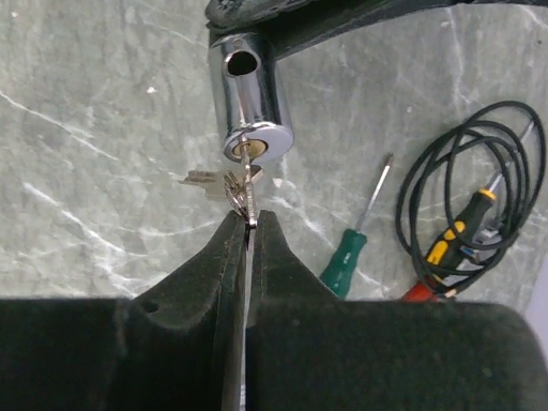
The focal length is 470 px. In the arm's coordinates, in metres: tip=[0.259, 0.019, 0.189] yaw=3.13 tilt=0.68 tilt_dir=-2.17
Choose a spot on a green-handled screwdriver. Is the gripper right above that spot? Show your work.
Green-handled screwdriver: at (338, 273)
Spot straight below the gripper: (148, 112)
Offset right in the image: about 0.149 m
Offset up in the image: about -0.152 m
Image right, in the arm's axes = (cos(yaw), sin(yaw)) = (cos(3.13), sin(3.13)) = (-1.000, 0.012)
Image up, in the arm's axes = (-sin(yaw), cos(yaw)) = (-0.012, -1.000)
Move = offset right * image right + offset up * image up = 0.149 * (-1.000, 0.012) + (-0.152) * (-0.012, -1.000) = (-0.147, 0.154) m
Goal = tip + move = (0.259, 0.019) + (-0.147, 0.154) = (0.112, 0.173) m
Length of the move = sqrt((-0.147)^2 + 0.154^2) = 0.213 m
Lined up (within 0.02 m)? 0.213 >= 0.02, so no
